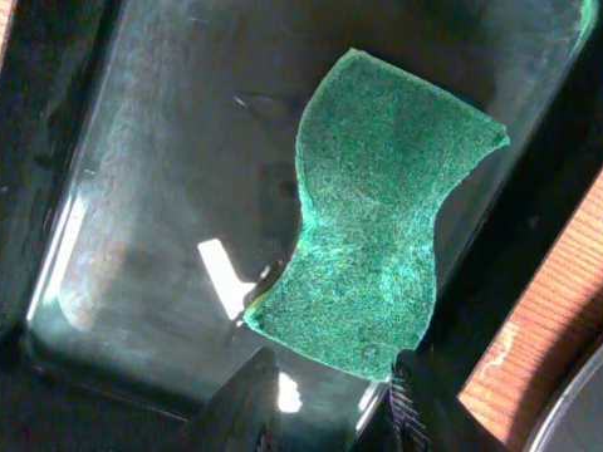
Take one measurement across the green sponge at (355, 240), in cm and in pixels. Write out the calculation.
True size ~ 11.3 cm
Endpoints: (305, 357), (426, 81)
Size in the image = sqrt((426 - 305)**2 + (357 - 81)**2) = 301 px
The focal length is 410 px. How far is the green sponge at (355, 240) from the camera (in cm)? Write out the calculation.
Distance = focal length * true size / size in the image = 410 * 11.3 / 301 = 15.4 cm
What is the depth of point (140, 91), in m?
0.161
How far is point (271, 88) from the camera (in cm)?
16.4
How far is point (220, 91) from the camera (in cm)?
16.3
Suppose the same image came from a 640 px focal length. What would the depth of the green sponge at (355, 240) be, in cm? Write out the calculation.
Distance = focal length * true size / size in the image = 640 * 11.3 / 301 = 24.0 cm
